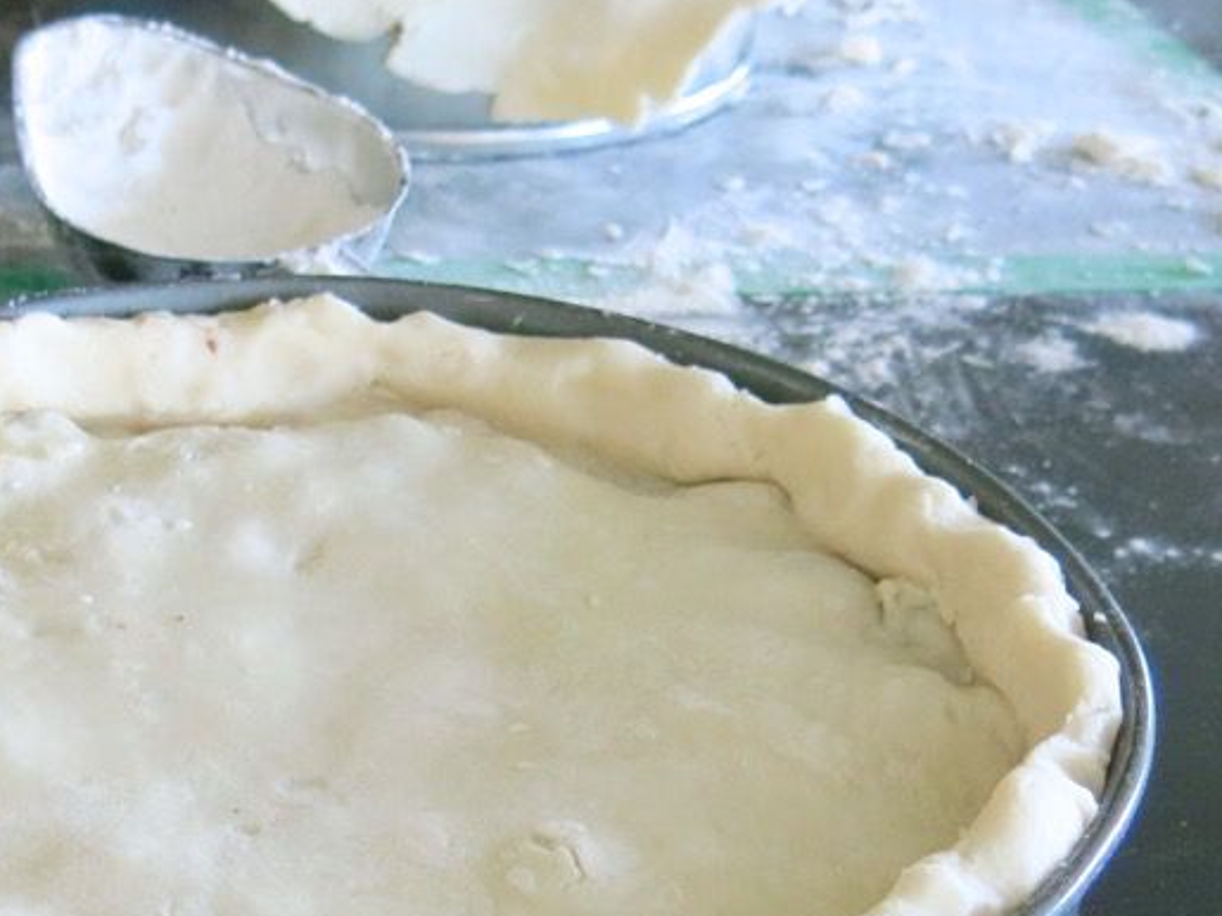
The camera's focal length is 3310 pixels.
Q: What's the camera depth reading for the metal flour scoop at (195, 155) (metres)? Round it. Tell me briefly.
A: Somewhere near 0.72 meters.
